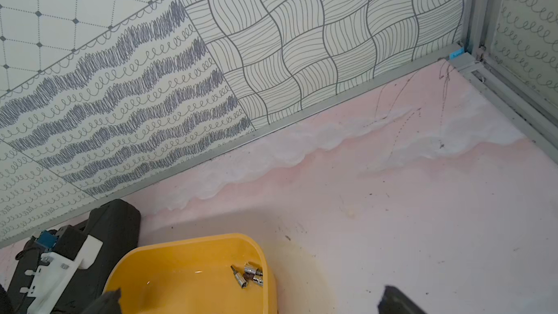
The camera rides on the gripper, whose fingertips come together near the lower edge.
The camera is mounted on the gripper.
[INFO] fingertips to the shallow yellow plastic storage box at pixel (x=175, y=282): 14 in.
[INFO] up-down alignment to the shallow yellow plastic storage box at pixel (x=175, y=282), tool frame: 10 in down.
